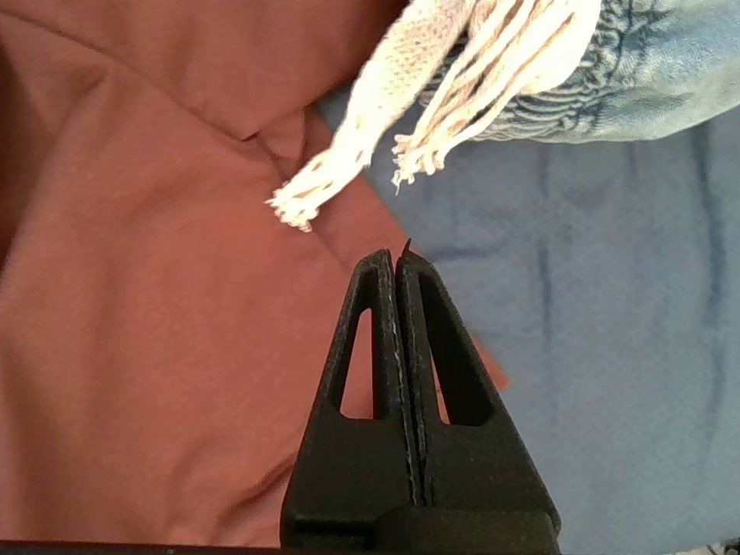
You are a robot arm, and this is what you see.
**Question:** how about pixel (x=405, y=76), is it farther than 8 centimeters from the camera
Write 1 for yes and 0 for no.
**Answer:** 1

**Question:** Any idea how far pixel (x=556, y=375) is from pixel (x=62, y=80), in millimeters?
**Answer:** Approximately 283 millimeters.

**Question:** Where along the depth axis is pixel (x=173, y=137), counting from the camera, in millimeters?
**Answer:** Approximately 188 millimeters.

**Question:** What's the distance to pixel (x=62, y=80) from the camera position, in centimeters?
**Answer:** Approximately 17.4 centimeters.

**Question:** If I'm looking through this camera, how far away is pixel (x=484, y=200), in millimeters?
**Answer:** Approximately 281 millimeters.

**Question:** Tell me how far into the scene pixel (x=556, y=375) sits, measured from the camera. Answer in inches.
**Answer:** Approximately 11.8 inches.

